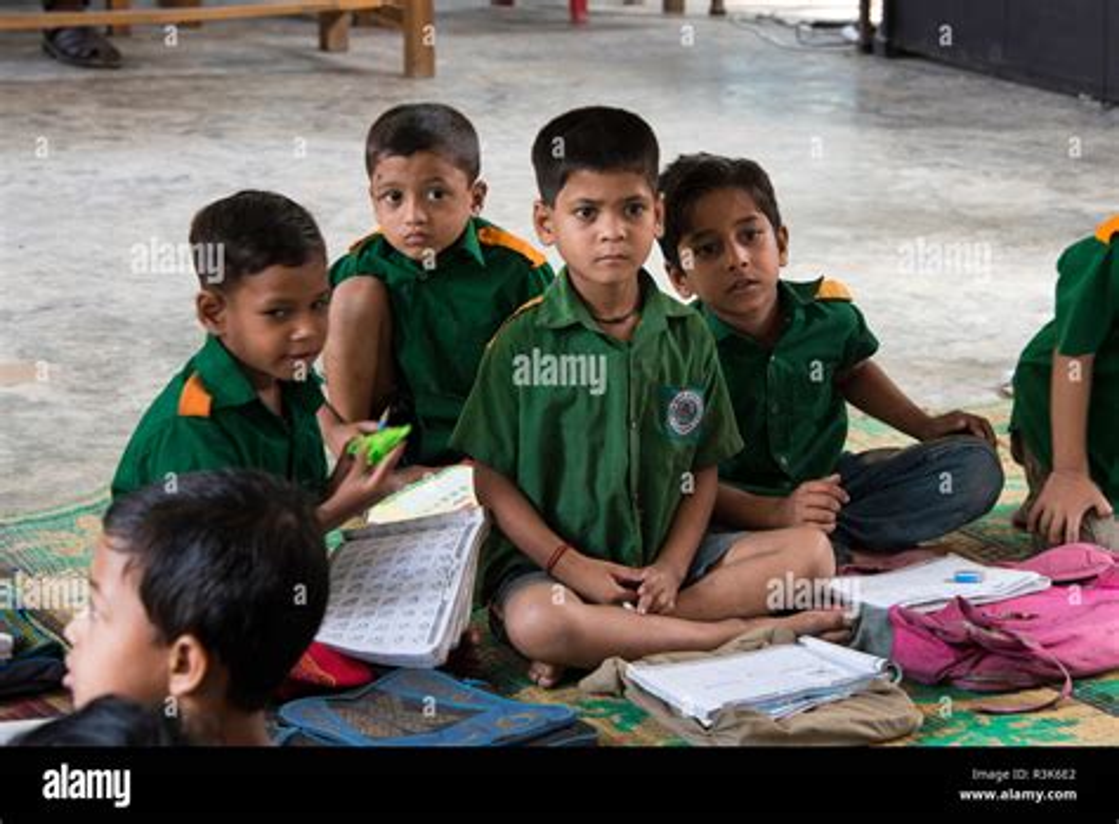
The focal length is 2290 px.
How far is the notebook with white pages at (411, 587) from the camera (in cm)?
284.8
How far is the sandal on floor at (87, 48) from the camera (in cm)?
785.9
